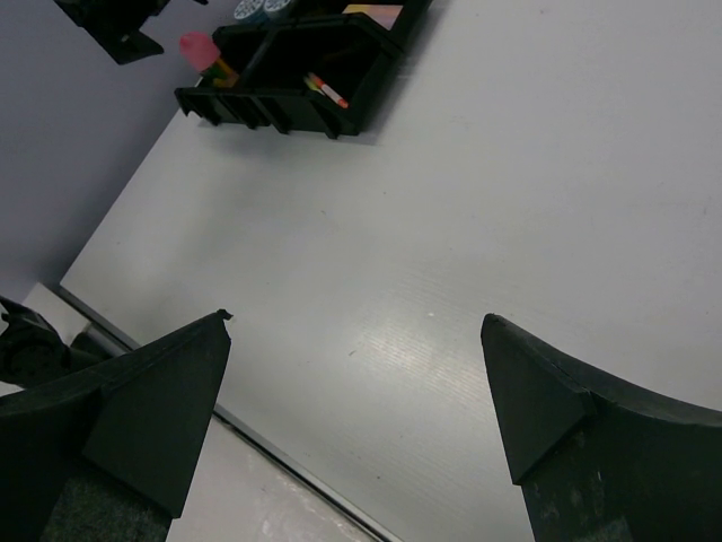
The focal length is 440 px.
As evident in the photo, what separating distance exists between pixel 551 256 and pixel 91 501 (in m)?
0.36

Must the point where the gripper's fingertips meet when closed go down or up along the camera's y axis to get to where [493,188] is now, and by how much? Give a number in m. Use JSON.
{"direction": "up", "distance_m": 0.097}

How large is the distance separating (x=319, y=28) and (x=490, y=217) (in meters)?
0.34

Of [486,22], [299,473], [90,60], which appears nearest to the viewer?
[299,473]

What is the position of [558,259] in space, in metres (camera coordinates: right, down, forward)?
(0.159, -0.007, 0.373)

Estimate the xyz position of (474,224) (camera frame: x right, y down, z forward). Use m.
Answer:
(0.099, -0.042, 0.422)

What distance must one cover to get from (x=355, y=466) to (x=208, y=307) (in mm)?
271

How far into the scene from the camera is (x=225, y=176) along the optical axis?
0.63 meters

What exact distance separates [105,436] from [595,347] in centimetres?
33.4

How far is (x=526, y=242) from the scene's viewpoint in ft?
1.29

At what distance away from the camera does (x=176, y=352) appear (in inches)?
4.37

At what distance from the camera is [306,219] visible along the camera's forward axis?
0.52 m

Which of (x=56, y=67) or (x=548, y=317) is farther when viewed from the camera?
(x=56, y=67)

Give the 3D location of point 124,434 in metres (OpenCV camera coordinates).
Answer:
(-0.050, 0.033, 0.088)

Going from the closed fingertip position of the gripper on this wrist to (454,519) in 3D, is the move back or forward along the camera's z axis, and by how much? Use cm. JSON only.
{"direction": "forward", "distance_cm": 17.5}

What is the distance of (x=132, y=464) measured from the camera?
0.299ft

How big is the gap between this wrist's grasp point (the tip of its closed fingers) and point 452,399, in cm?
24.1

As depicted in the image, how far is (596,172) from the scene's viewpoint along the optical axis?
0.39 meters

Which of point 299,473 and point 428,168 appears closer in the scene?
point 299,473

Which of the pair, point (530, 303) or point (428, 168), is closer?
point (530, 303)

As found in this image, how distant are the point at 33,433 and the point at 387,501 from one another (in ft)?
1.09

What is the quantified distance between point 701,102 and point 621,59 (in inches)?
3.55

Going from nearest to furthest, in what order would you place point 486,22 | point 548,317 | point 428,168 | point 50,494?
point 50,494, point 548,317, point 428,168, point 486,22

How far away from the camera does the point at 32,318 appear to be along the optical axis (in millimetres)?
467

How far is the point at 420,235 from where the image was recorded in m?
0.44

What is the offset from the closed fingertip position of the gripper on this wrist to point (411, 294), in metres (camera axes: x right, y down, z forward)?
(0.044, 0.006, 0.271)

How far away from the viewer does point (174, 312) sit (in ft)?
1.82
